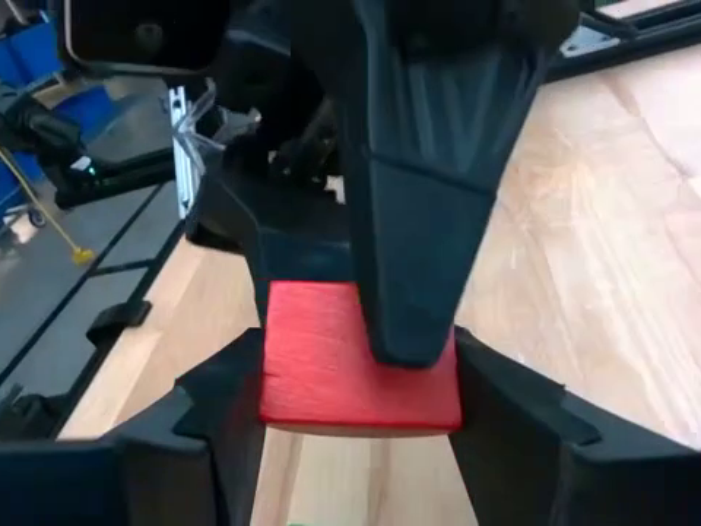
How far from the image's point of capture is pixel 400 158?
0.087 meters

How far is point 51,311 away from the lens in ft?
6.994

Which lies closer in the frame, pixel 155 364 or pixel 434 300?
pixel 434 300

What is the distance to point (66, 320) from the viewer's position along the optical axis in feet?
6.782

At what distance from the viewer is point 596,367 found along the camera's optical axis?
0.239m

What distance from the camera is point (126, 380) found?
1.088 ft

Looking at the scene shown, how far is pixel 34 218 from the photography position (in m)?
3.065

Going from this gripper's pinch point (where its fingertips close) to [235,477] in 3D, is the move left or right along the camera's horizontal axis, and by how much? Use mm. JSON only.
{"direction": "left", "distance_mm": 19}

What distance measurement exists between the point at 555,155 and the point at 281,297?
354mm

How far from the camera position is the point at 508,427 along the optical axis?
0.076 metres

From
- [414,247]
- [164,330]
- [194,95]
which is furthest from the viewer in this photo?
[194,95]

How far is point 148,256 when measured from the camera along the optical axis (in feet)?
7.597

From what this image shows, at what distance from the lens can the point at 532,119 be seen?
45.0cm

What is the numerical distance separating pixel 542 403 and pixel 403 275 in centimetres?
2.9

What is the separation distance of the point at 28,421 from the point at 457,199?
1.098 ft

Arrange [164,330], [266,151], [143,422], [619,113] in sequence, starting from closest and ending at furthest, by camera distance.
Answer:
[143,422] → [266,151] → [164,330] → [619,113]

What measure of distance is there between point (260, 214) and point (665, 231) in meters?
0.262

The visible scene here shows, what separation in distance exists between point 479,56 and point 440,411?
7.0 centimetres

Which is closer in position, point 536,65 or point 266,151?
point 536,65

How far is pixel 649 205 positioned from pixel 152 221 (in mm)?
2679

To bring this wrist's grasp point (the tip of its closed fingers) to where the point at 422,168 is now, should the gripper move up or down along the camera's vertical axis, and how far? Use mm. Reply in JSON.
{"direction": "up", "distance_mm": 36}

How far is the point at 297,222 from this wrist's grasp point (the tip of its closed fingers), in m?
0.052

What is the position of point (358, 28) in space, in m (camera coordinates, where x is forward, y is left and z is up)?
(0.087, -0.001, 0.043)

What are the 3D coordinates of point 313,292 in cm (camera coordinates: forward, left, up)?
(10.0, 0.8, -0.6)

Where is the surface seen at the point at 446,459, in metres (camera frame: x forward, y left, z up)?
(0.223, -0.044, -0.091)

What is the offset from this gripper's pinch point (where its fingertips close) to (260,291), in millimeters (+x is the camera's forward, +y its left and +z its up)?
(24, 28, 11)

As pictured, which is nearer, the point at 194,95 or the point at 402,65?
the point at 402,65
